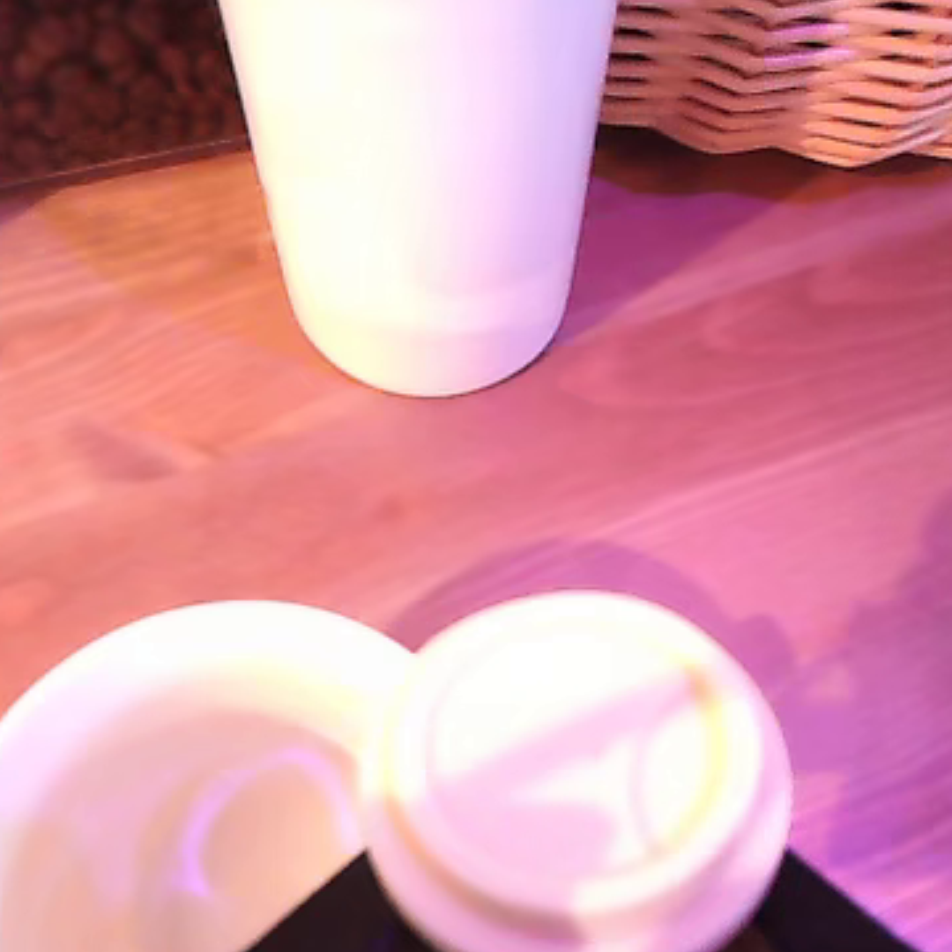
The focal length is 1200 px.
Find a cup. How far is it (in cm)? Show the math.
Position in the image: (577, 784)
Edges: (434, 641), (717, 948)
Apparent span = √((717 − 434)² + (948 − 641)²) = 418 px
True span ≈ 3.3 cm
Distance from the camera = focal length × true span ÷ apparent span = 1200 × 3.3 ÷ 418 = 9.5 cm
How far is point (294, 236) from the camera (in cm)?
24.4
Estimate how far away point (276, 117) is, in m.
0.208
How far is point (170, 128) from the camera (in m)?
0.286
